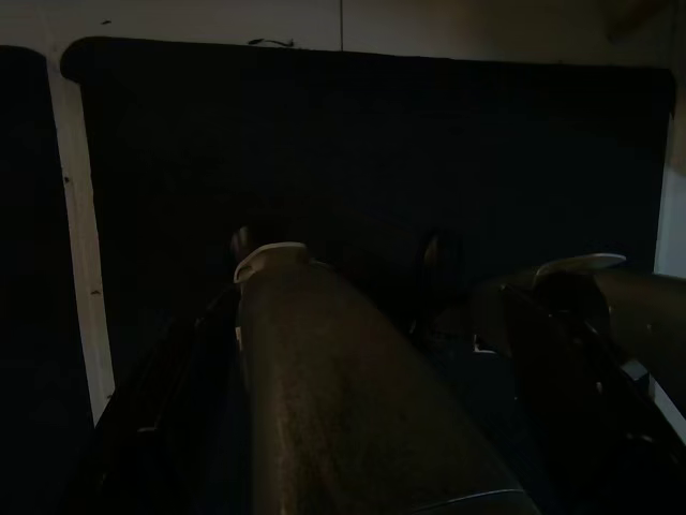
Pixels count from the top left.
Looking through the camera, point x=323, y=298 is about 19 centimeters away.
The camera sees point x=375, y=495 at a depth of 10 centimeters.
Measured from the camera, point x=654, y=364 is 26 centimeters away.
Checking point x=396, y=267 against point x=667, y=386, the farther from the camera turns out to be point x=396, y=267.
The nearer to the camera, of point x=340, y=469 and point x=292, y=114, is point x=340, y=469.
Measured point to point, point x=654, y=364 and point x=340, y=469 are 25 centimeters apart.
